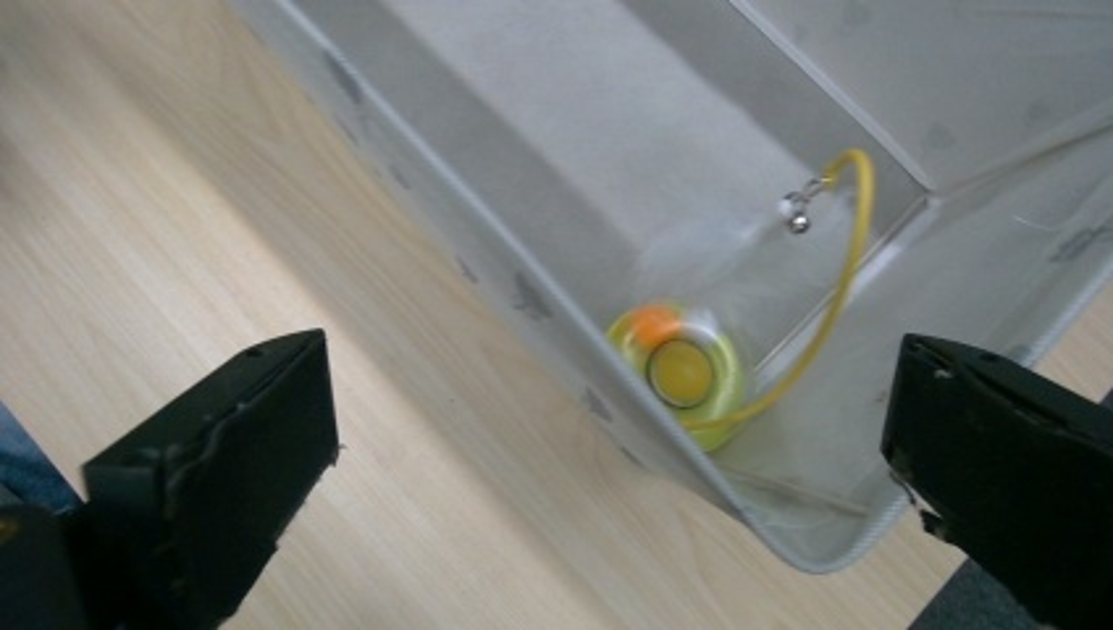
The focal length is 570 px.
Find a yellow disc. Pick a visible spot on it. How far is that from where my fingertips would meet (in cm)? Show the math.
Where the fingertips would meet: pixel (600, 347), depth ≈ 11.2 cm
Yellow disc: pixel (681, 374), depth ≈ 32.7 cm
Forward = object depth - fingertip depth = 32.7 - 11.2 = 21.5 cm
Right of the fingertips ≈ 6.3 cm
Down from the fingertips ≈ 2.8 cm
Total distance = sqrt(forward^2 + right^2 + down^2) = sqrt(21.5^2 + 6.3^2 + 2.8^2) = 22.6 cm
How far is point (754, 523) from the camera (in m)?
0.164
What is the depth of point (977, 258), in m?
0.258
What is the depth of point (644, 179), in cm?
38.0
